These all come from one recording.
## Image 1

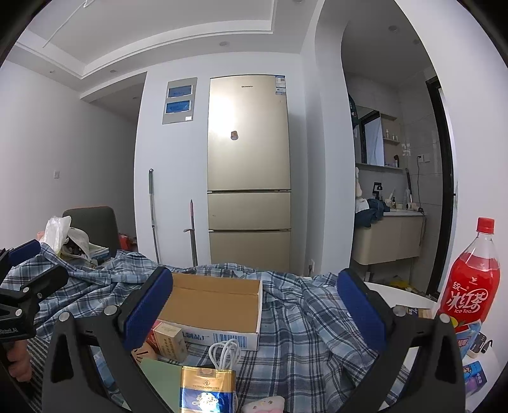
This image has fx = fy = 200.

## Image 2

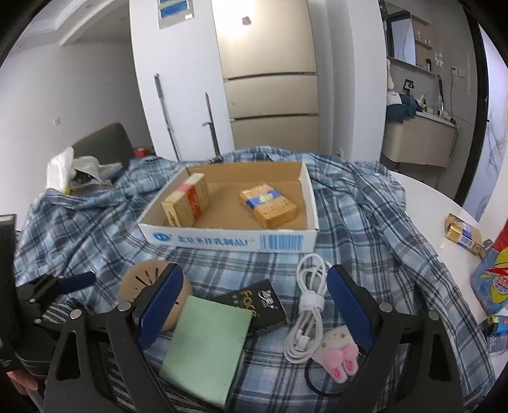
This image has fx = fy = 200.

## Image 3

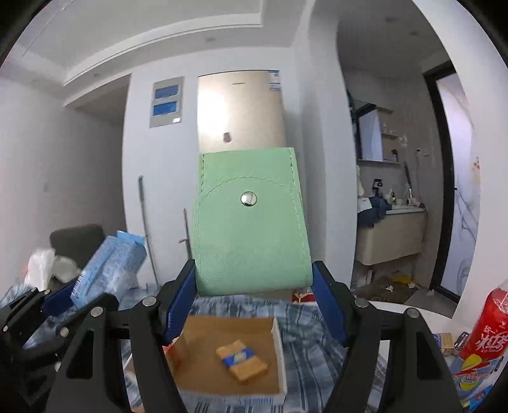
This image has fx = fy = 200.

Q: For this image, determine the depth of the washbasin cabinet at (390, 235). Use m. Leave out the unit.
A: 1.21
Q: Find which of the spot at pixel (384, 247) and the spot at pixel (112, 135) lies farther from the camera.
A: spot at pixel (112, 135)
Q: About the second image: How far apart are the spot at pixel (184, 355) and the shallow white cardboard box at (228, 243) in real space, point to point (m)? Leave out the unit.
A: 0.14
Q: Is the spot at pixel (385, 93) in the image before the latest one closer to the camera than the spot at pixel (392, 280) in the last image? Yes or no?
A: yes
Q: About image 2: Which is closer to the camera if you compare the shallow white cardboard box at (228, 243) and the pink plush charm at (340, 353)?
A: pink plush charm
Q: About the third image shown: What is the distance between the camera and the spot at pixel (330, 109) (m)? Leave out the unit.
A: 1.12
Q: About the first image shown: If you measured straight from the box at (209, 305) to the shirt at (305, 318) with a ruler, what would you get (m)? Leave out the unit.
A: 0.19
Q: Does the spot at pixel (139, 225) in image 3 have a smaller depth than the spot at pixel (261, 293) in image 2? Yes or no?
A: no
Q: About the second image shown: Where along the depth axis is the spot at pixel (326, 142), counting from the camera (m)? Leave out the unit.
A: 1.56
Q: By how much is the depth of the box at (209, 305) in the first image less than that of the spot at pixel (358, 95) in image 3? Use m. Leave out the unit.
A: 1.13
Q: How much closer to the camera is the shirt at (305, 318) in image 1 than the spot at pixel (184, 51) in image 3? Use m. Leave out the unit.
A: 1.08
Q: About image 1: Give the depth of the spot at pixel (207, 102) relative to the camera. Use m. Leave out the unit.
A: 1.62
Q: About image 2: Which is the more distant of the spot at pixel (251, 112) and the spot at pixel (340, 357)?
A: spot at pixel (251, 112)
